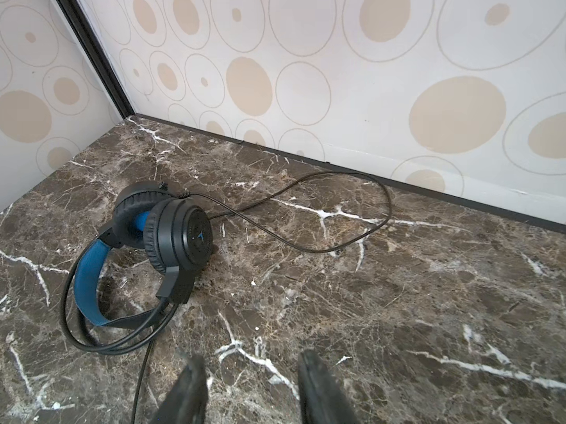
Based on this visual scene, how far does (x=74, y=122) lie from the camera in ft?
2.046

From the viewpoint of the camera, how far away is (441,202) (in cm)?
41.7

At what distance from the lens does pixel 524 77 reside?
1.066 ft

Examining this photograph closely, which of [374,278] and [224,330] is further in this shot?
[374,278]

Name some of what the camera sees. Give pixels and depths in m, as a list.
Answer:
- black headphones [163, 235]: 0.301 m

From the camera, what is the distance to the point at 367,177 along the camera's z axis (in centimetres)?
46.0

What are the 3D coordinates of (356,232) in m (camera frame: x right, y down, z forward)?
(0.103, 0.028, 0.395)

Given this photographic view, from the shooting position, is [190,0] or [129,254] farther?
[190,0]

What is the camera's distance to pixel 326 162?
516 millimetres

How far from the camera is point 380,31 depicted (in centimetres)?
35.3

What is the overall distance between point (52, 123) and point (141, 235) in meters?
0.467

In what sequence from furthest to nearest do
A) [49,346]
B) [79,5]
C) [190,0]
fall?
[79,5] > [190,0] > [49,346]

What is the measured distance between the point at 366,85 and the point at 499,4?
14.9 cm

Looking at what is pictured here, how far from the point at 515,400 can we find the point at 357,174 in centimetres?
31.2

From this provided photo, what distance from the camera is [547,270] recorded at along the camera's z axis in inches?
13.52

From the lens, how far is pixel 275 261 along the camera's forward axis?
1.231 ft

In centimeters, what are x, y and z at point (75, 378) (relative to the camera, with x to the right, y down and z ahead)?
(-25.5, 19.1, 29.3)

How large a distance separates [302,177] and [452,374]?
31.0 centimetres
